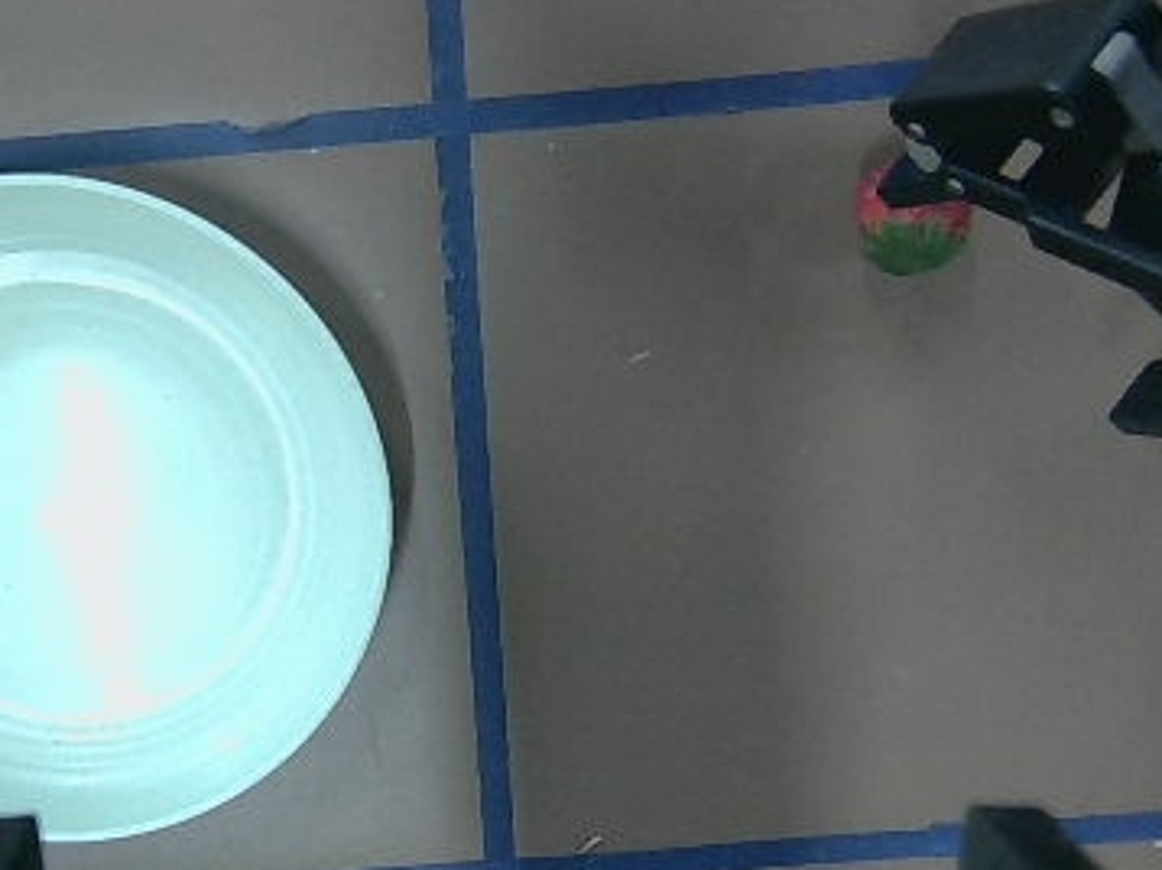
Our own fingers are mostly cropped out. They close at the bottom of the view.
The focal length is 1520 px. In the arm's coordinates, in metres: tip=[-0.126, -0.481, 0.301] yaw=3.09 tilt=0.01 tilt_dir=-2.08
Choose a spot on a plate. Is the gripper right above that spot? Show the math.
Plate: pixel (50, 495)
Going straight down, the gripper lands at: (447, 405)
Error right in the picture ~ -0.119 m
Error up in the picture ~ -0.024 m
Picture right, in the arm's axes = (cos(yaw), sin(yaw)) = (cos(3.09), sin(3.09)) = (-0.999, 0.052)
Picture up, in the arm's axes = (-sin(yaw), cos(yaw)) = (-0.052, -0.999)
Move = error right * picture right + error up * picture up = -0.119 * (-0.999, 0.052) + (-0.024) * (-0.052, -0.999) = (0.120, 0.018) m
New position = tip + move = (-0.126, -0.481) + (0.120, 0.018) = (-0.006, -0.463) m
Distance to move = sqrt(0.120**2 + 0.018**2) = 0.121 m
Lined up (within 0.02 m)? 0.121 >= 0.02, so no
